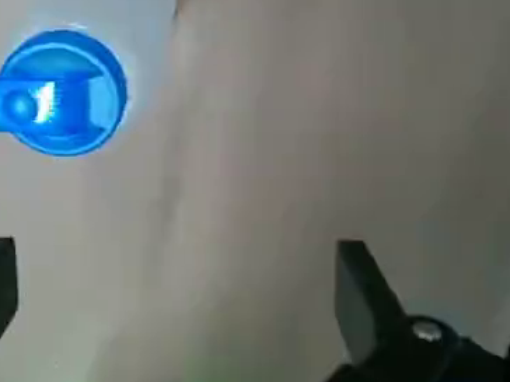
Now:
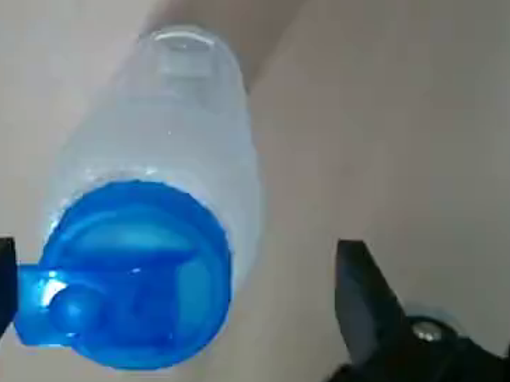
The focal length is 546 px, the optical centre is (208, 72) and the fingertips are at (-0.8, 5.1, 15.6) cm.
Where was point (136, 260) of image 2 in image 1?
[62, 75]
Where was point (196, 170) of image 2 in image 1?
[109, 29]
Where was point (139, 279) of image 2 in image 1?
[63, 86]
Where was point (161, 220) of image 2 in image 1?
[80, 53]
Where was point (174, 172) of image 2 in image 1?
[92, 28]
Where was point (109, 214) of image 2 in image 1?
[46, 46]
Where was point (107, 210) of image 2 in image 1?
[45, 44]
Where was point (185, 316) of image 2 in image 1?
[93, 118]
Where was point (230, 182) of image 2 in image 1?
[135, 42]
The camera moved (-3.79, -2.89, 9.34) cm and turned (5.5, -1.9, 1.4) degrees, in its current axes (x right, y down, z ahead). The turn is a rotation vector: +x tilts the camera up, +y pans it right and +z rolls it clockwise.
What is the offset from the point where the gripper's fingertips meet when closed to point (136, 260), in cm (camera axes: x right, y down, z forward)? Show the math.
Match in image 1: (62, 75)
Lens distortion: small
With the camera's turn undone = (62, 75) rotated by (-5.5, 1.9, -1.4) degrees = (81, 131)
Parallax in y = 131 - 260 = -129 px
Pixels from centre = 131 - 72 = 59 px
Depth = (focal length * move down - pixels from centre * move ahead) / parallax = (546 * (-2.89) - 59 * 9.34) / (-129) = (-1577.94 - 551.06) / (-129) = -2129 / (-129) = 16.5 cm
Right of the camera = (x - centre x) * depth / focal length = (136 - 208) * 16.5 / 546 = -2.2 cm
Down from the camera = (y - centre y) * depth / focal length = (260 - 72) * 16.5 / 546 = 5.7 cm
From the fingertips = (right, down, depth) - fingertips = (-2.2, 5.7, 16.5) - (-0.8, 5.1, 15.6) = (-1.4, 0.6, 0.9) cm
Between the fingers? maybe
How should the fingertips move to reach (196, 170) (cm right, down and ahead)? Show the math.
Match in image 1: (109, 29)
Lens distortion: small
With the camera's turn undone = (109, 29) rotated by (-5.5, 1.9, -1.4) degrees = (127, 84)
Parallax in y = 84 - 170 = -86 px
Pixels from centre = 84 - 72 = 12 px
Depth = (focal length * move down - pixels from centre * move ahead) / parallax = (546 * (-2.89) - 12 * 9.34) / (-86) = (-1577.94 - 112.08) / (-86) = -1690.02 / (-86) = 19.7 cm
Right of the camera = (x - centre x) * depth / focal length = (196 - 208) * 19.7 / 546 = -0.4 cm
Down from the camera = (y - centre y) * depth / focal length = (170 - 72) * 19.7 / 546 = 3.5 cm
From the fingertips = (right, down, depth) - fingertips = (-0.4, 3.5, 19.7) - (-0.8, 5.1, 15.6) = (0.4, -1.6, 4.1) cm
Between the fingers? no
